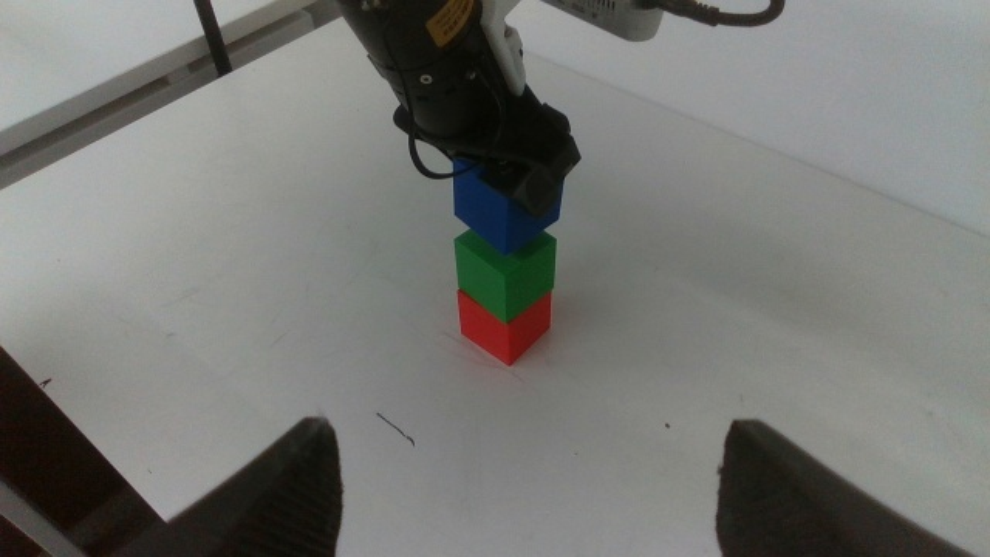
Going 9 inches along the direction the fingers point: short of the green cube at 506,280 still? yes
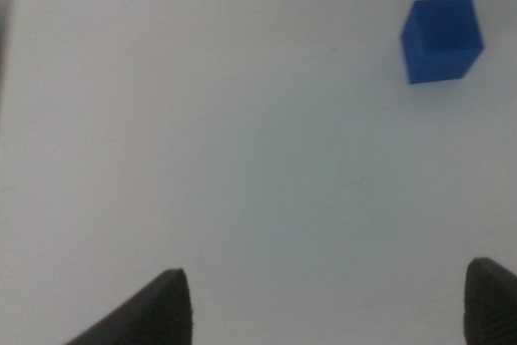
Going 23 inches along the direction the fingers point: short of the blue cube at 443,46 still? no
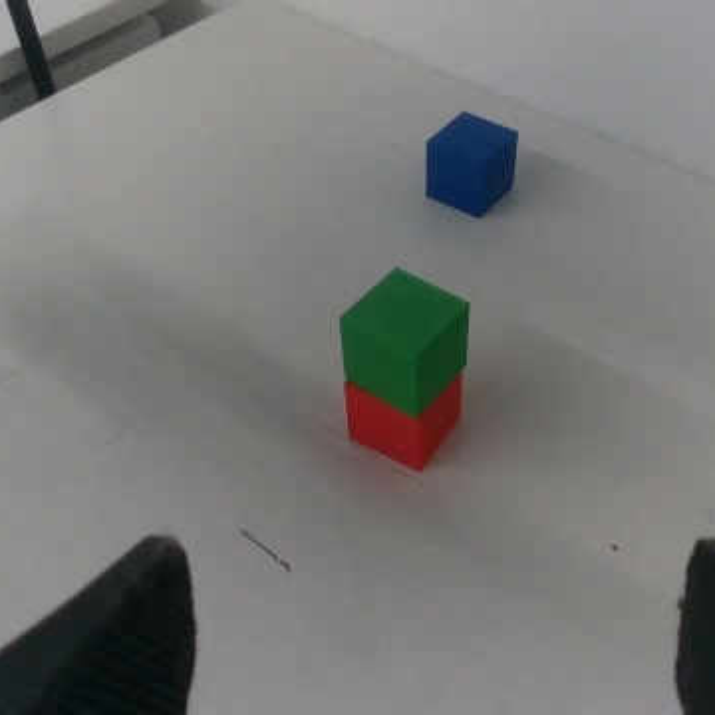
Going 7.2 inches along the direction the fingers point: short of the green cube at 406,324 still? yes
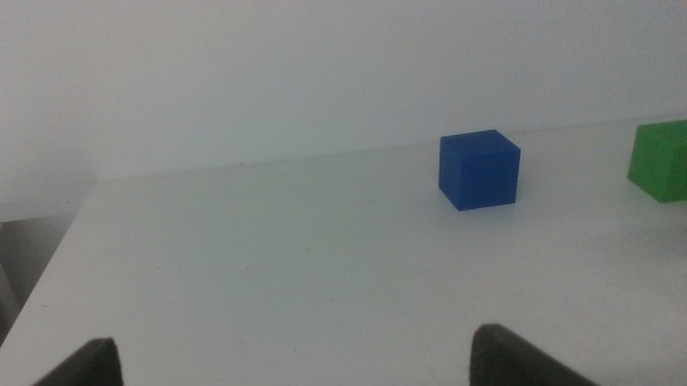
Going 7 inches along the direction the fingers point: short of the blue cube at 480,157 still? yes
